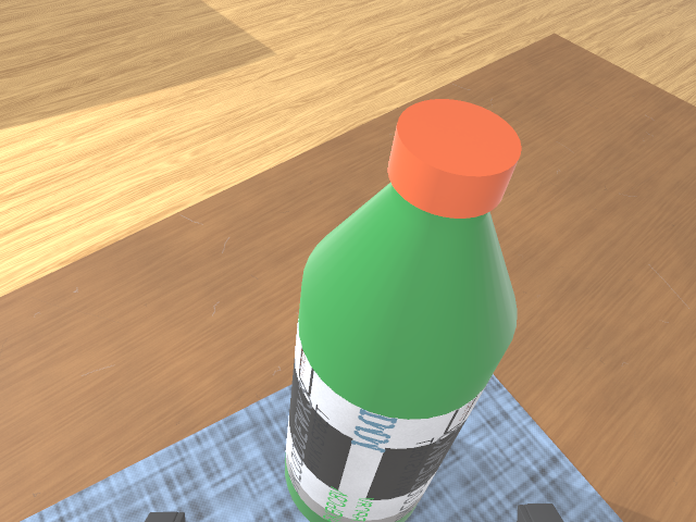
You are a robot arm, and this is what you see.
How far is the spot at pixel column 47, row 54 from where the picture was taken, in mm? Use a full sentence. In this image, the depth of the spot at pixel column 47, row 54 is roughly 1791 millimetres.
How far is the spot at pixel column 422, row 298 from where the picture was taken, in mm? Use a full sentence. In this image, the depth of the spot at pixel column 422, row 298 is roughly 153 millimetres.
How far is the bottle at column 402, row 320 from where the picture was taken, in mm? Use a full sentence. In this image, the depth of the bottle at column 402, row 320 is roughly 155 millimetres.
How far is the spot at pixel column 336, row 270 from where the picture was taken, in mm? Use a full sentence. In this image, the depth of the spot at pixel column 336, row 270 is roughly 166 millimetres.
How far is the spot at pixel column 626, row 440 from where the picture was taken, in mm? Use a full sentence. In this image, the depth of the spot at pixel column 626, row 440 is roughly 312 millimetres.
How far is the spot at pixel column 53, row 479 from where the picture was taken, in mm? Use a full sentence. In this image, the depth of the spot at pixel column 53, row 479 is roughly 265 millimetres.
